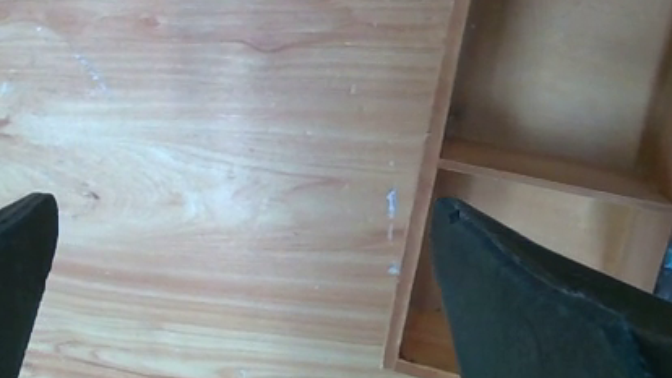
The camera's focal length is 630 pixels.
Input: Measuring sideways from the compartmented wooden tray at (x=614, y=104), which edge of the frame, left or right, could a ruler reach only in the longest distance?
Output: Left.
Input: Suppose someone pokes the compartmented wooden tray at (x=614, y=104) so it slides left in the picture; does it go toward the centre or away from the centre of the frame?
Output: Toward the centre.
